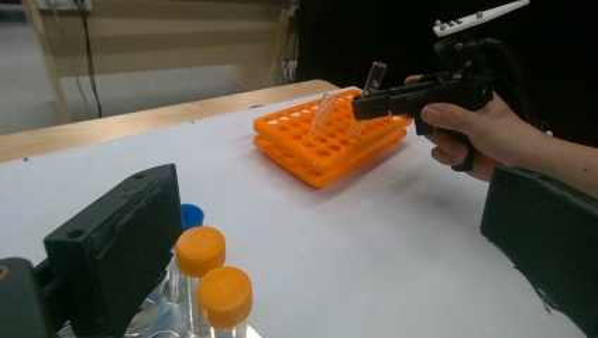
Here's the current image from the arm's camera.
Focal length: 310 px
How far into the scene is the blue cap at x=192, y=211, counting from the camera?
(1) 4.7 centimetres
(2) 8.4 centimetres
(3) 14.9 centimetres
3
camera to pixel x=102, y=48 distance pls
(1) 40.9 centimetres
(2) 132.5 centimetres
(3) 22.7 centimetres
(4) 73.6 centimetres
2
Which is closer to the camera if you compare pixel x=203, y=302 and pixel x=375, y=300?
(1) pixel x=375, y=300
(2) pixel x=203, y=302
2
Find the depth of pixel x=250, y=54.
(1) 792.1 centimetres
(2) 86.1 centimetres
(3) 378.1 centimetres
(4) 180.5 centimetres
4
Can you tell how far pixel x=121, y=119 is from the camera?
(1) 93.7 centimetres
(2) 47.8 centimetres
2
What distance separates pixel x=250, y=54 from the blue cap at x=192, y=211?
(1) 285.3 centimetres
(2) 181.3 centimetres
2
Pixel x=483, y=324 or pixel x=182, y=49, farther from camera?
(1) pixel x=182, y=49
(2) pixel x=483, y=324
1
